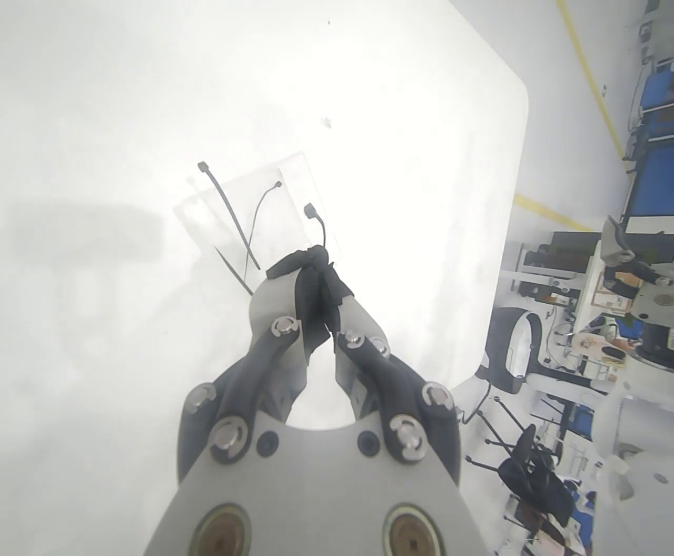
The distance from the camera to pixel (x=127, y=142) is 15.1 cm.
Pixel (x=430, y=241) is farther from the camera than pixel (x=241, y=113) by 17.3 cm.
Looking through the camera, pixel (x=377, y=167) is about 27.3 cm away.
